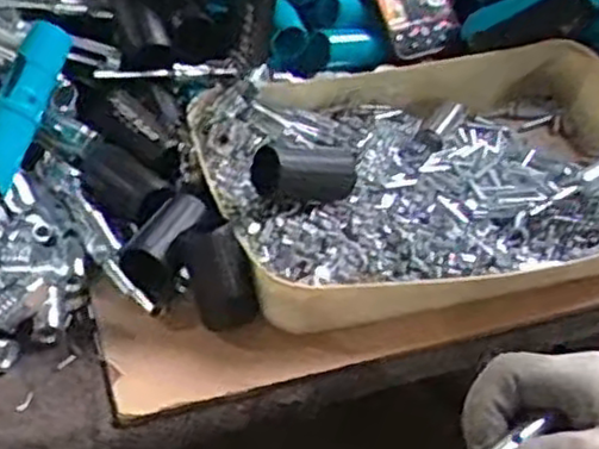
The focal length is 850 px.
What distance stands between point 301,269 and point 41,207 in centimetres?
19.2

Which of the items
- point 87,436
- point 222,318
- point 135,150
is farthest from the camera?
point 135,150

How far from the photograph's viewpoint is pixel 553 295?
0.547m

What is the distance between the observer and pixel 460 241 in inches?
21.07

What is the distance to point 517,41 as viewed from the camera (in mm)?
682

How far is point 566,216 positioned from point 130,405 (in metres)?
0.302

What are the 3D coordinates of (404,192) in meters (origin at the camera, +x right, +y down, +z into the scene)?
(0.071, -0.022, 0.576)

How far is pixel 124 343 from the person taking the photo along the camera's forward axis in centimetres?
51.3

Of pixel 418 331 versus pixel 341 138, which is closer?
pixel 418 331

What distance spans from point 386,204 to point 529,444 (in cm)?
23.2

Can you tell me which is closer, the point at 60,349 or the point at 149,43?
the point at 60,349

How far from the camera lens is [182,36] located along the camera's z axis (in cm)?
62.2

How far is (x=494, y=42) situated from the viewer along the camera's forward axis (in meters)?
0.682

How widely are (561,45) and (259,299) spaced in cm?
34.8

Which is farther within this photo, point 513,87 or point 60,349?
point 513,87

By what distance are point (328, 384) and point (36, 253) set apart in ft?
0.634

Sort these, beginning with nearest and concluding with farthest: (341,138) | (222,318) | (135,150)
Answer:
(222,318), (135,150), (341,138)

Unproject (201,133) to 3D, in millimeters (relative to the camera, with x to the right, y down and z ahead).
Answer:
(-69, -64, 610)

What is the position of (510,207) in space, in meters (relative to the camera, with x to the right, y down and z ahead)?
(0.140, -0.011, 0.559)

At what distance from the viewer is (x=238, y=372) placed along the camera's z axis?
1.634ft

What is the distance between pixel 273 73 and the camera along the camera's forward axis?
645 mm

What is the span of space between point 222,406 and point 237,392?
0.041 feet

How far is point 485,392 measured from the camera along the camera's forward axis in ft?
1.249
